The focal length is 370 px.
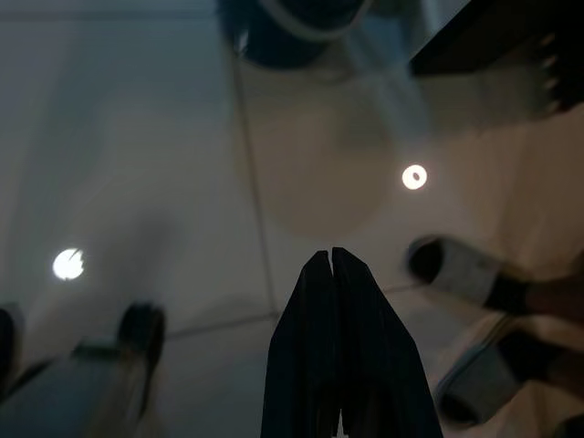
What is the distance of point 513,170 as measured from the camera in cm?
82.3

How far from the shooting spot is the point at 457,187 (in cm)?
78.9

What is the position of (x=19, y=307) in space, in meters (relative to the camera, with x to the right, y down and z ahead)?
(-0.402, 0.136, 0.554)

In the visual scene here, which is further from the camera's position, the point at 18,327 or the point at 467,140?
the point at 467,140

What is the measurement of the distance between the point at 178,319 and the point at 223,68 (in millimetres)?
429

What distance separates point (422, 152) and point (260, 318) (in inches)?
18.37

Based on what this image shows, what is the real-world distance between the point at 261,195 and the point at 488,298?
0.468 meters

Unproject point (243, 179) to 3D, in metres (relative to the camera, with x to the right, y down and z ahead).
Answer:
(-0.086, -0.062, 0.649)

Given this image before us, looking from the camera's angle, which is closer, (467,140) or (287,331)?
(287,331)

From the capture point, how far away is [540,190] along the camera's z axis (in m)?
0.836

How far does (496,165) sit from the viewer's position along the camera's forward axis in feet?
2.669

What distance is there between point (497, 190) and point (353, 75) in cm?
39.5

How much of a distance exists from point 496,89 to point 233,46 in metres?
0.574

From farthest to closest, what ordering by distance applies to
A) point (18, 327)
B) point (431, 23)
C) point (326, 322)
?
point (431, 23) → point (18, 327) → point (326, 322)

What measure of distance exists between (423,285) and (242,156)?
422 millimetres

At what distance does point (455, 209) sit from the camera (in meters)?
0.781

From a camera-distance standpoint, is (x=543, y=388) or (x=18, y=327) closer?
(x=18, y=327)

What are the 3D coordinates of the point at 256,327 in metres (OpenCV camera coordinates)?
(-0.061, 0.187, 0.631)

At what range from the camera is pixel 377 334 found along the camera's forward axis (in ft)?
0.242

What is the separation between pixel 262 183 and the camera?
0.661m

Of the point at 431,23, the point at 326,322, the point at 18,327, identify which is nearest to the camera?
the point at 326,322

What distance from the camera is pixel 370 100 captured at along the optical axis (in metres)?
0.773

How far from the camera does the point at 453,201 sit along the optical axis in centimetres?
78.3
